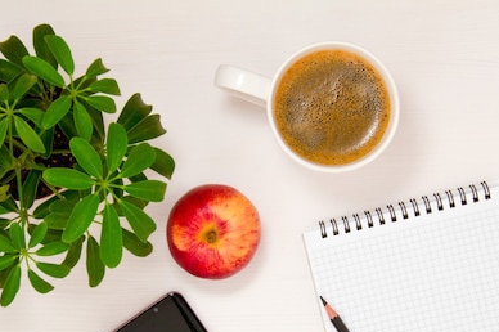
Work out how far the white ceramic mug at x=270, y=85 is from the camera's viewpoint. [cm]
74.1 centimeters
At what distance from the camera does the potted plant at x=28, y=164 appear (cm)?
70.0 centimeters
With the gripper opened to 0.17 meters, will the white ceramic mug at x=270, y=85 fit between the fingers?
yes
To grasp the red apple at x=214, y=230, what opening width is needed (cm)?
6.5 centimeters
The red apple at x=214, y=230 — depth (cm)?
76.3 centimeters
